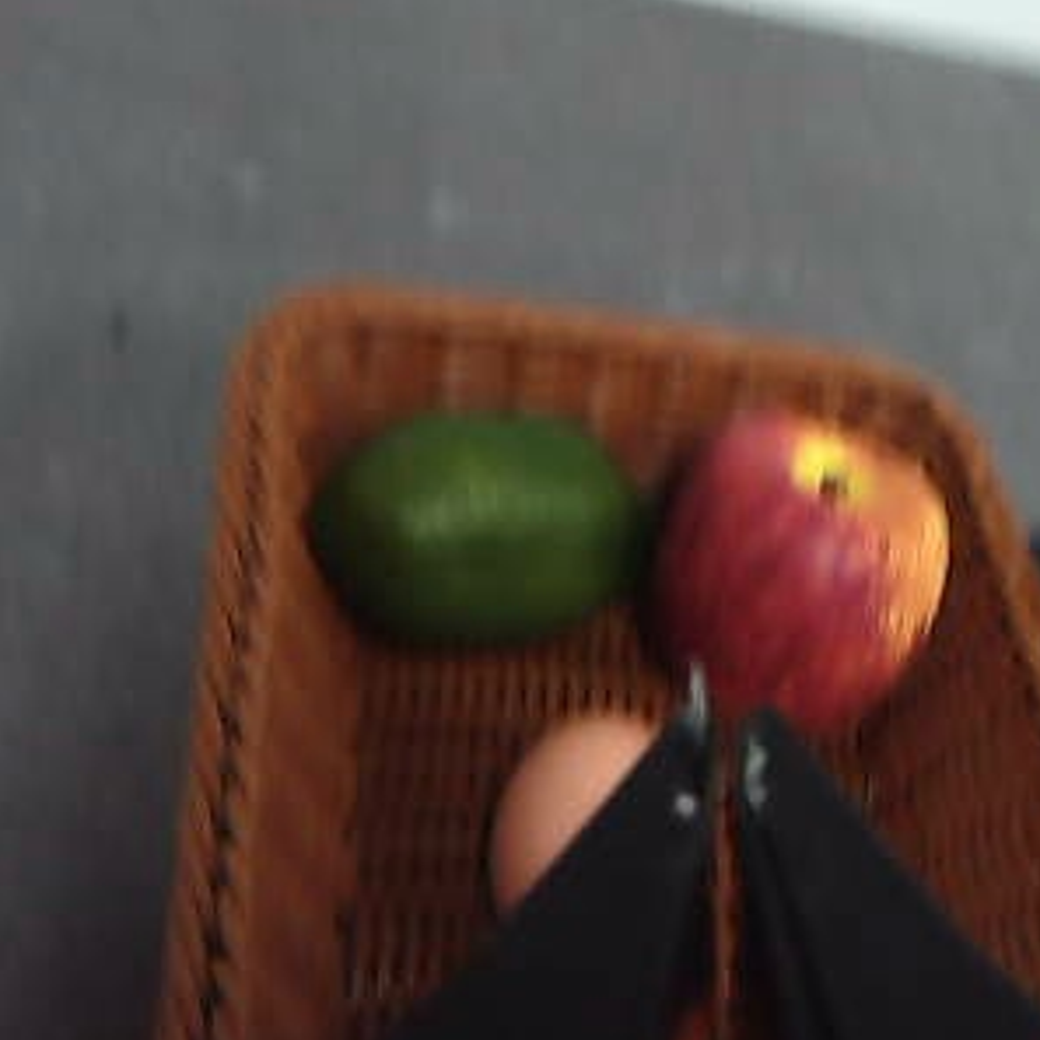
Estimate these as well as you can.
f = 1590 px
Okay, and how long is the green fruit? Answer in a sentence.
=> The object referred to as the green fruit is roughly 7.7 cm long.
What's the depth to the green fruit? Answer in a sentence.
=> From where the picture was taken, the green fruit is about 36.2 cm away.
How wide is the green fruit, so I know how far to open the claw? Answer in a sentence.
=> A gripper closing on the green fruit needs an opening of about 5.3 cm.
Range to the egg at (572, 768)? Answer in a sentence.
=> By my estimate, the egg at (572, 768) is 33.3 cm from the camera.
